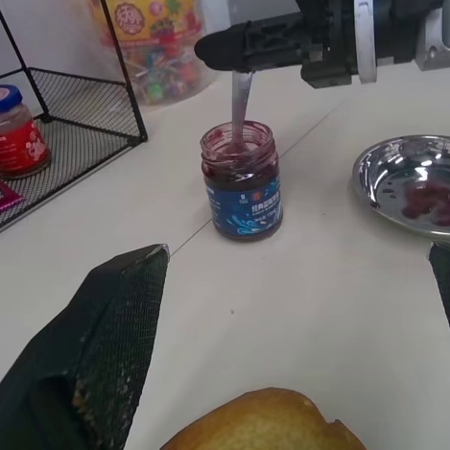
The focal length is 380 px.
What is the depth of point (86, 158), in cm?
42.7
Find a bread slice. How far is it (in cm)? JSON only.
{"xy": [272, 418], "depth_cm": 17.7}
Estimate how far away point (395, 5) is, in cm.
19.7
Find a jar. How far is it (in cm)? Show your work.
Location: (242, 180)
Edge pixels: (206, 185), (279, 178)
Size in pixels = sqrt((279 - 206)^2 + (185 - 178)^2) = 73 px
True size: about 5.2 cm
Distance = focal length * true size / size in pixels = 380 * 5.2 / 73 = 27.1 cm
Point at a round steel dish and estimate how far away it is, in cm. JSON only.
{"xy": [442, 186], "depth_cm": 32.4}
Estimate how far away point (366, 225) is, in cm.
30.4
